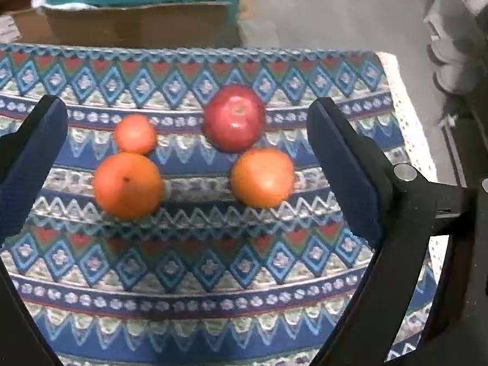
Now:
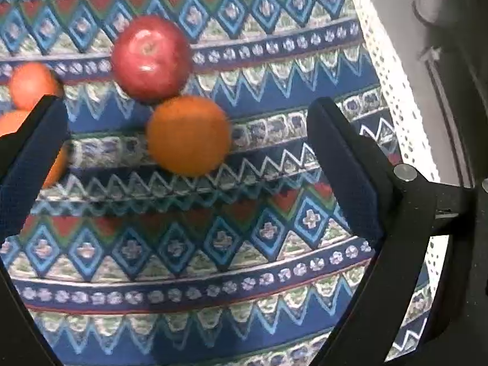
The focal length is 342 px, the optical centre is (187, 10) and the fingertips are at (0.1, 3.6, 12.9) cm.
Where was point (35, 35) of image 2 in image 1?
[131, 91]
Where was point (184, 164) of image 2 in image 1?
[257, 200]
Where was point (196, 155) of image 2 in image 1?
[268, 194]
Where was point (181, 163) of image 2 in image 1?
[256, 199]
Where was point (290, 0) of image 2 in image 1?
[338, 76]
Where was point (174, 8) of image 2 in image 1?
[249, 78]
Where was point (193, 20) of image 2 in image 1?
[264, 88]
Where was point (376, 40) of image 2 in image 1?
[403, 109]
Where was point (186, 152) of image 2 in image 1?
[261, 191]
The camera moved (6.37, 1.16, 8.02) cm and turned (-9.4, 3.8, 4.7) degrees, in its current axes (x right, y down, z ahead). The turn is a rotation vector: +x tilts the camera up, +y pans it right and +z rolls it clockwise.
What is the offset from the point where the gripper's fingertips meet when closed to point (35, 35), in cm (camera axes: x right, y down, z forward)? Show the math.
In image 1: (131, 91)
Lens distortion: too large to triangulate
Depth by eye ≈ 31.1 cm
Right of the camera ≈ -14.9 cm
Down from the camera ≈ 2.4 cm
Offset = (right, down, depth) − fingertips = (-14.9, 2.4, 31.1) − (0.1, 3.6, 12.9) = (-15.0, -1.2, 18.2) cm
Between the fingers? no
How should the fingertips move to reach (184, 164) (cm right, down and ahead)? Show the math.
In image 1: (257, 200)
Lens distortion: too large to triangulate
Depth by eye ≈ 22.6 cm
Right of the camera ≈ -0.3 cm
Down from the camera ≈ 10.9 cm
Offset = (right, down, depth) − fingertips = (-0.3, 10.9, 22.6) − (0.1, 3.6, 12.9) = (-0.4, 7.3, 9.7) cm
Between the fingers? no
